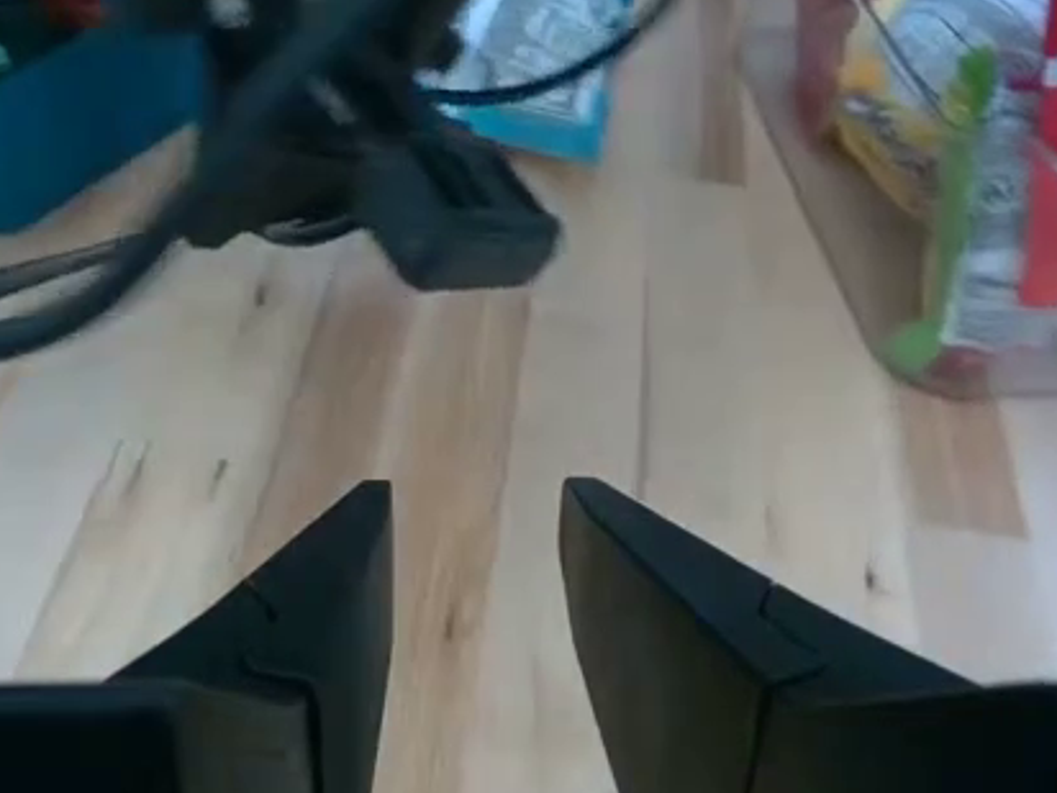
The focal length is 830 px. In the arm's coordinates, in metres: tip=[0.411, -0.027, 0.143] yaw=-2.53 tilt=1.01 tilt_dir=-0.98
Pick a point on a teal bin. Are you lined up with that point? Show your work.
Teal bin: pixel (1, 157)
Going straight down, the gripper lands at: (435, 780)
Gap right in the image ≈ -0.160 m
Gap up in the image ≈ 0.199 m
Image right, in the arm's axes = (cos(yaw), sin(yaw)) = (cos(-2.53), sin(-2.53)) = (-0.819, -0.574)
Image up, in the arm's axes = (-sin(yaw), cos(yaw)) = (0.574, -0.819)
Move = gap right × image right + gap up × image up = -0.160 × (-0.819, -0.574) + 0.199 × (0.574, -0.819) = (0.245, -0.071) m
Target = tip + move = (0.411, -0.027) + (0.245, -0.071) = (0.656, -0.098) m
Distance to move = √(0.245² + (-0.071)²) = 0.255 m
Lined up (within 0.02 m)? 0.255 ≥ 0.02, so no
